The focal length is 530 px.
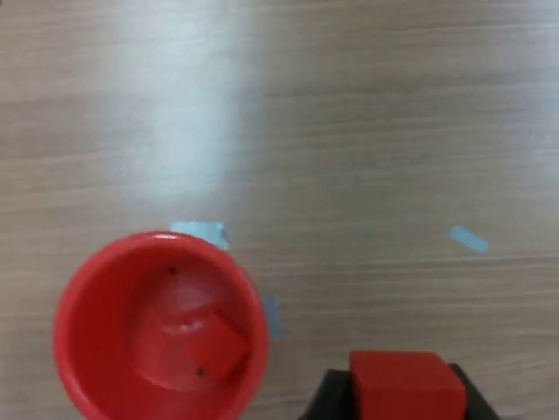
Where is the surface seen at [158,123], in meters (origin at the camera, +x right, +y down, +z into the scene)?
(-0.073, -0.053, 0.323)

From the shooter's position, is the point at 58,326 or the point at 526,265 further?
the point at 526,265

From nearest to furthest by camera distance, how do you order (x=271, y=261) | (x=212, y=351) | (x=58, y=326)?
1. (x=58, y=326)
2. (x=212, y=351)
3. (x=271, y=261)

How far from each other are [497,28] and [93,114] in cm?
24.9

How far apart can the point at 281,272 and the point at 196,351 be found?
6.6cm

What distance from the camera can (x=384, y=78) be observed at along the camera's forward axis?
1.065ft

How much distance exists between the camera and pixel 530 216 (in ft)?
1.043

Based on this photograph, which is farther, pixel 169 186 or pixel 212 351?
pixel 169 186

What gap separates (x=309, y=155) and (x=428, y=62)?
0.091 meters

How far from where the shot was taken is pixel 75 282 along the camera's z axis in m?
0.244

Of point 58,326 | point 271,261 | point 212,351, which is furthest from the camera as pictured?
point 271,261

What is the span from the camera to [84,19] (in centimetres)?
32.8

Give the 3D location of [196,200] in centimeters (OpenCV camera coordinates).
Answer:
(-4.9, -0.7, 31.9)

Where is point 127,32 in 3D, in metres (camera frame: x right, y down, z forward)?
(-0.092, -0.109, 0.328)

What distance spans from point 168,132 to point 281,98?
0.072 m

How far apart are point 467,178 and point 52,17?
26.8 centimetres

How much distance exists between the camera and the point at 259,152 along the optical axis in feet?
1.055

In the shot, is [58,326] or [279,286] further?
[279,286]

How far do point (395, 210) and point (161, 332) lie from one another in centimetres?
15.4

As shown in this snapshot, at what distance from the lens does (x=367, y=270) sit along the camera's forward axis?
0.315 m

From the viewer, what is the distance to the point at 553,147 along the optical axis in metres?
0.321

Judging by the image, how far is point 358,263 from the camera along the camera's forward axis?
12.43 inches

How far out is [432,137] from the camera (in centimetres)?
32.2
